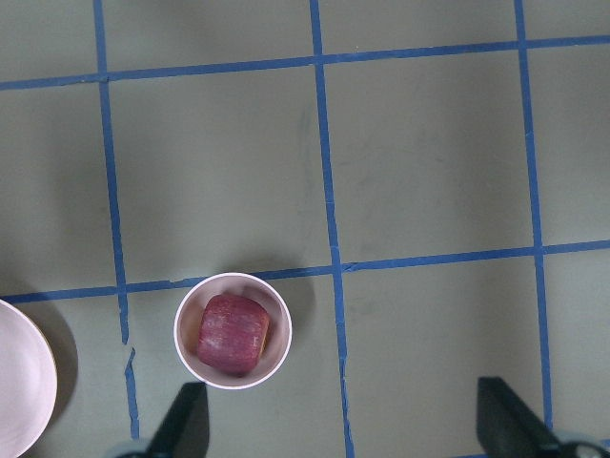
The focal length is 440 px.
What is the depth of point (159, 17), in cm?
50.4
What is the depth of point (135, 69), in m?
0.503
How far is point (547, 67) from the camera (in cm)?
51.7
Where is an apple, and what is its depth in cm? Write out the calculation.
Location: (233, 328)
Opposite edges: (223, 371), (241, 297)
Apparent span = √((241 - 223)² + (371 - 297)²) = 76 px
Real span ≈ 7.8 cm
Depth = focal length · real span / apparent span = 440 · 7.8 / 76 = 45.2 cm
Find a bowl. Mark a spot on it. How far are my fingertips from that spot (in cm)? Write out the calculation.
Where the fingertips would meet: pixel (339, 390), depth ≈ 16.0 cm
Bowl: pixel (244, 285), depth ≈ 48.4 cm
Ahead = object depth - fingertip depth = 48.4 - 16.0 = 32.4 cm
Right of the fingertips ≈ -8.0 cm
Down from the fingertips ≈ 0.3 cm
Straight-line distance = √(ahead² + right² + down²) = √(32.4² + (-8.0)² + 0.3²) = 33.4 cm
